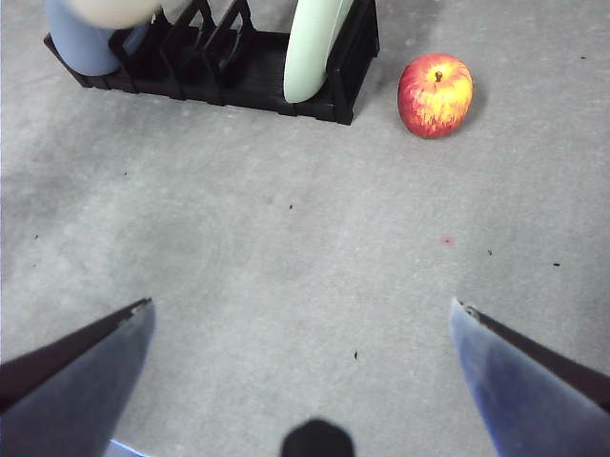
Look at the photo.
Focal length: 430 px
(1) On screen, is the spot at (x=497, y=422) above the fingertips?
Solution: no
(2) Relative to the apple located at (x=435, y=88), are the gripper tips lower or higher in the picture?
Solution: lower
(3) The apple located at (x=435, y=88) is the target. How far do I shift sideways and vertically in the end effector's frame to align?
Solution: right: 0.113 metres, up: 0.048 metres
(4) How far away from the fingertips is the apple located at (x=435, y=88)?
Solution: 0.325 metres
